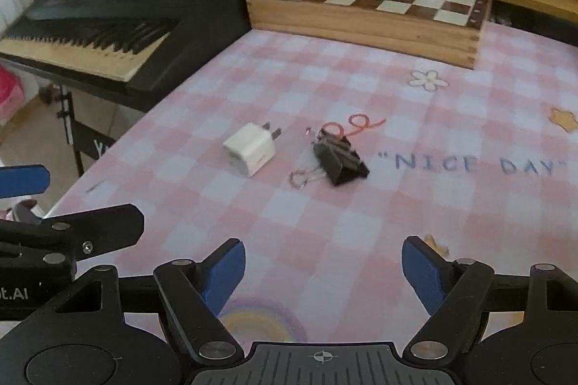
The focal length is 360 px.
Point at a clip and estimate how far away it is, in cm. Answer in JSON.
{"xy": [341, 155], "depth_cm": 25.3}
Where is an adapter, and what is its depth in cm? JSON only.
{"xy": [250, 149], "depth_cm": 25.2}
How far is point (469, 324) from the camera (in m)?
0.062
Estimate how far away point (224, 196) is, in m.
0.254
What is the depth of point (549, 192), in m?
0.230
